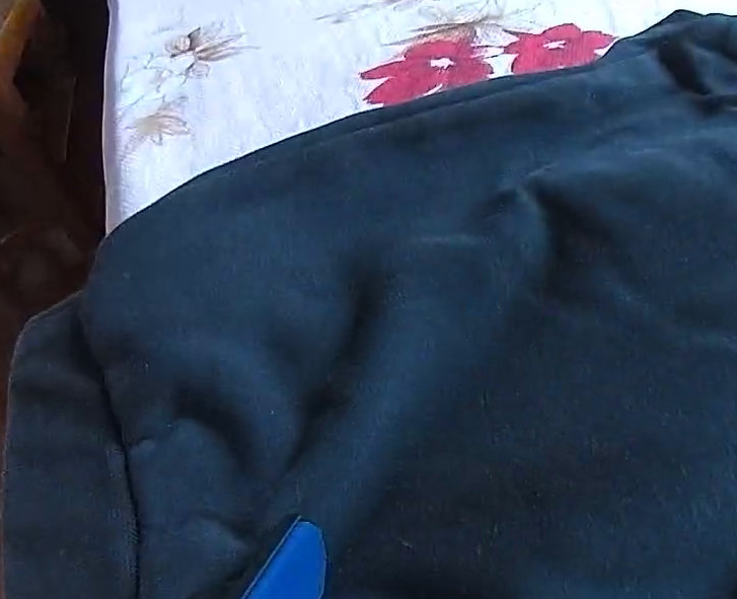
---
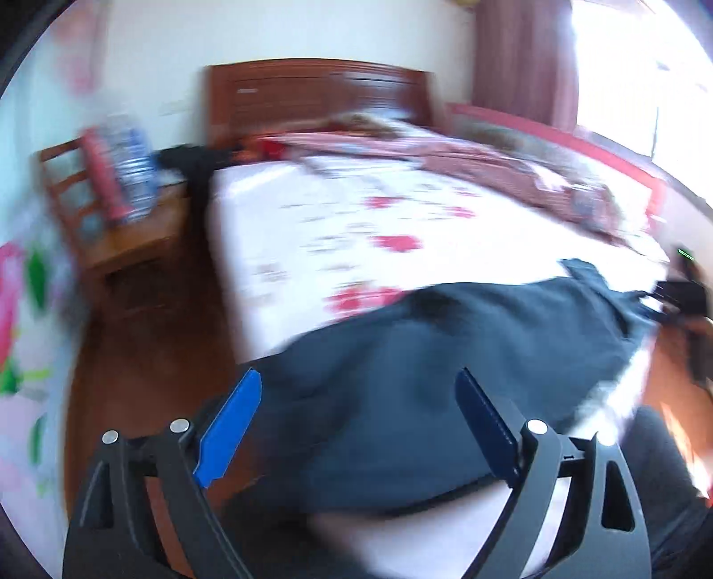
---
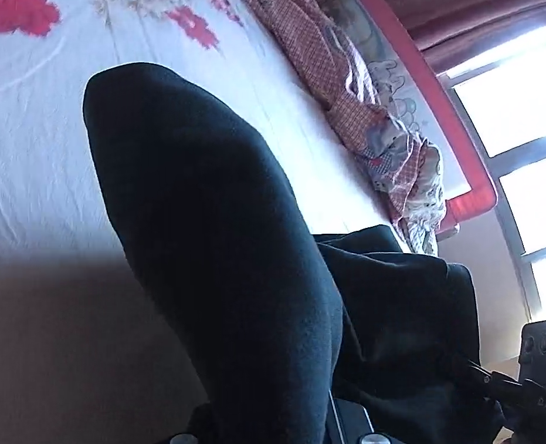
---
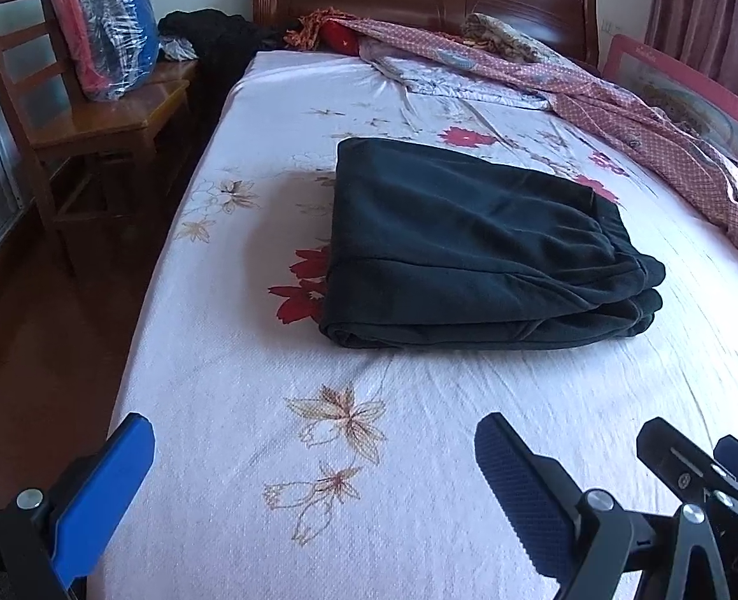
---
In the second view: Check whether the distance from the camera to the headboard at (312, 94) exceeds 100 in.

No.

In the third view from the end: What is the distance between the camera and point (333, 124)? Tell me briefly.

Estimated at 67.6 in.

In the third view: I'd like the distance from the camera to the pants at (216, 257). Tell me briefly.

Roughly 3.3 in from the viewpoint.

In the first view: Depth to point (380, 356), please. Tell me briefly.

Somewhere near 5.2 in.

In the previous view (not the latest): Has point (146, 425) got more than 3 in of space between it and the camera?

Yes.

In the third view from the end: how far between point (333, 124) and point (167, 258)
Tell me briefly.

Just about 62.9 in.

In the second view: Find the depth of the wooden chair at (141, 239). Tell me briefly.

Approximately 26.2 in.

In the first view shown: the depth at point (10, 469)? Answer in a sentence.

The depth is 4.8 in.

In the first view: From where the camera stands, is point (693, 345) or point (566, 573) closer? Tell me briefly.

Should be point (566, 573).

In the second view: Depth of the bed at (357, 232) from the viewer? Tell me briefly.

About 22.9 in.

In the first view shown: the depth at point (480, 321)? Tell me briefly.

Close to 5.3 in.

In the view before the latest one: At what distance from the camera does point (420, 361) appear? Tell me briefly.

About 8.1 in from the camera.

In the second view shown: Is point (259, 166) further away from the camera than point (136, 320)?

Yes.

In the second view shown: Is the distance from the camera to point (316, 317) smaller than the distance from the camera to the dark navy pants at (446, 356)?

No.

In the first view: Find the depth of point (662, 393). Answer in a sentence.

It's about 4.5 in away.

